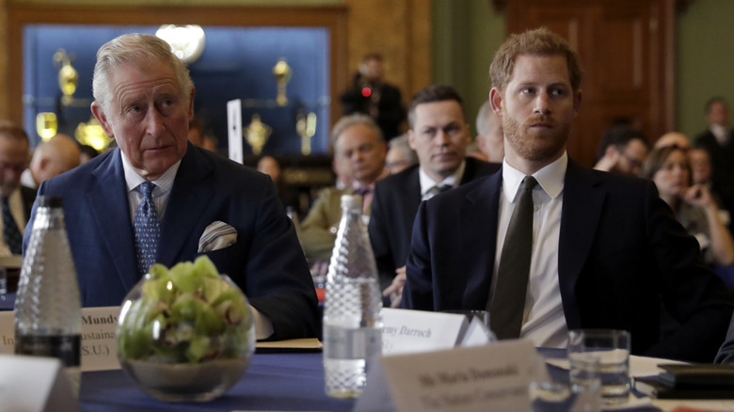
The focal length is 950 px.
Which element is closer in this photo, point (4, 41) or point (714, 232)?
point (714, 232)

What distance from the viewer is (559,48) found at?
8.31ft

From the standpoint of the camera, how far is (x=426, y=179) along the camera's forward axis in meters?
4.40

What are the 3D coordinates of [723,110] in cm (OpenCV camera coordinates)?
(390, -105, 1045)

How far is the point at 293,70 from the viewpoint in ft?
38.5

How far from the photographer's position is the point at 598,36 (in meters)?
11.0

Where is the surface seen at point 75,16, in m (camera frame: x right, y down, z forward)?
(-3.29, -2.15, 10.78)

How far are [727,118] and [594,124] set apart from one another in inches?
60.5

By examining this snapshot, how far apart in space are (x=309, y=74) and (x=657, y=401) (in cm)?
1053

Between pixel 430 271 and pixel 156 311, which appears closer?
pixel 156 311

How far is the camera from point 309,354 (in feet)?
6.01

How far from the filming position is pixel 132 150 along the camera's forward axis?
2299 mm

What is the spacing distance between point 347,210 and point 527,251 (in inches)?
40.2

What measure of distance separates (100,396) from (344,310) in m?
0.39

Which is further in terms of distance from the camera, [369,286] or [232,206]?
[232,206]

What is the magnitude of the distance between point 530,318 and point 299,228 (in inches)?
122

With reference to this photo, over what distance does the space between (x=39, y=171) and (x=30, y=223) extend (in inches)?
136

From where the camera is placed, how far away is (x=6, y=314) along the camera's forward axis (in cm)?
160

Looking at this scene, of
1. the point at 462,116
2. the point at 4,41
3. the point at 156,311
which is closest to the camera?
the point at 156,311

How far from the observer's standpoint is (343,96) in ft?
31.5

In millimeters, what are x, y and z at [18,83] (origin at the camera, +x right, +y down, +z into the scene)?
(-3930, -1384, 10742)

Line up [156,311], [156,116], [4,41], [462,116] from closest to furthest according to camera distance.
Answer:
[156,311], [156,116], [462,116], [4,41]

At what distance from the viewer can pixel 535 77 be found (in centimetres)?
252
